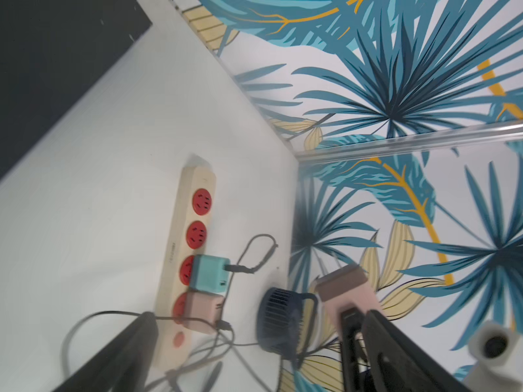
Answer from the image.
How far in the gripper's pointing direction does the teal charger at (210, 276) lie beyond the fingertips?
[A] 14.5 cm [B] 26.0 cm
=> [A] 14.5 cm
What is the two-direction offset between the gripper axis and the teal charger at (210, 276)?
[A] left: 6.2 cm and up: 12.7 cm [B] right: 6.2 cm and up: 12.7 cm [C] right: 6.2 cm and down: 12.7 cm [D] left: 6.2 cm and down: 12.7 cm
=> [D] left: 6.2 cm and down: 12.7 cm
